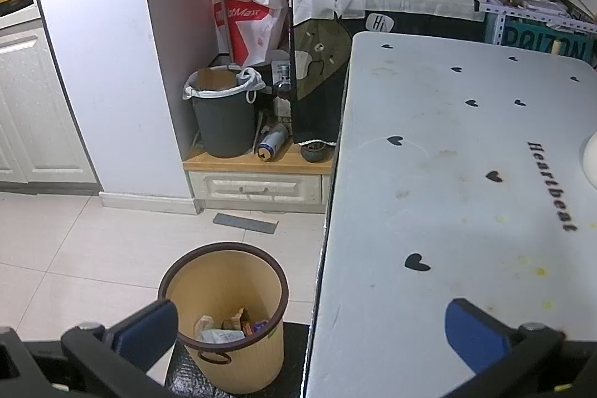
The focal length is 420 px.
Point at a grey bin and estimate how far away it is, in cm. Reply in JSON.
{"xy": [226, 117], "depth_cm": 136.5}
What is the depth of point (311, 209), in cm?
157.6
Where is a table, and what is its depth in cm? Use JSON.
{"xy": [474, 204], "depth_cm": 55.6}
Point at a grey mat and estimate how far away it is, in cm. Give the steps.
Location: (246, 223)
Endpoints: (213, 218), (276, 229)
Apparent size = sqrt((276 - 213)**2 + (229 - 218)**2) = 64 px
Physical size ~ 25.5 cm
Depth = focal length * physical size / apparent size = 420 * 25.5 / 64 = 167.3 cm
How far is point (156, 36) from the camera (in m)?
1.15
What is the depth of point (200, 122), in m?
1.41
